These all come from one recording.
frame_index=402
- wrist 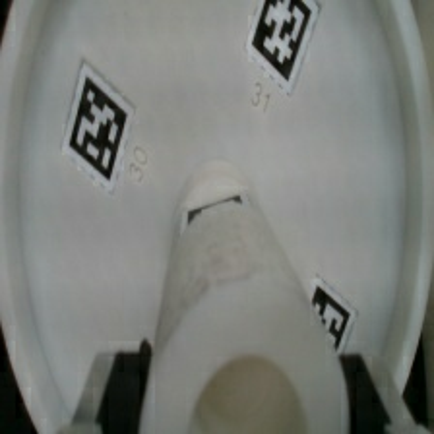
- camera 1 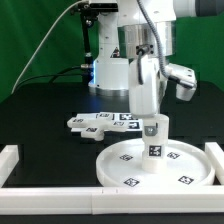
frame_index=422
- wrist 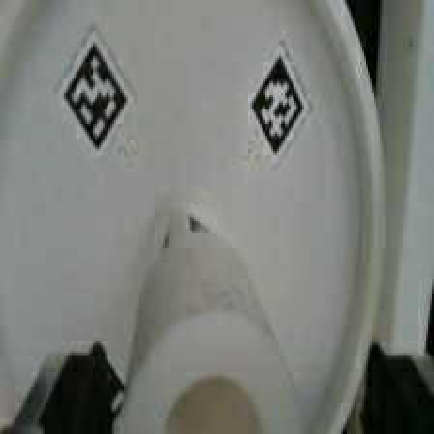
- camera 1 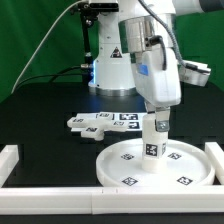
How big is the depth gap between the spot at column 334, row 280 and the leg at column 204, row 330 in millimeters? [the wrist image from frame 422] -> Approx. 111 mm
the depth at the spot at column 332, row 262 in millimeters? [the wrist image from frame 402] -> Approx. 160 mm
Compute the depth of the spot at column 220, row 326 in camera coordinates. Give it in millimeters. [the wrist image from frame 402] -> Approx. 67 mm
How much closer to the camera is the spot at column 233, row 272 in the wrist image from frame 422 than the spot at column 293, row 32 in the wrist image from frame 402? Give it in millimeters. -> 57 mm
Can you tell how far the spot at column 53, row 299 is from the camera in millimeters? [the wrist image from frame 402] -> Approx. 155 mm
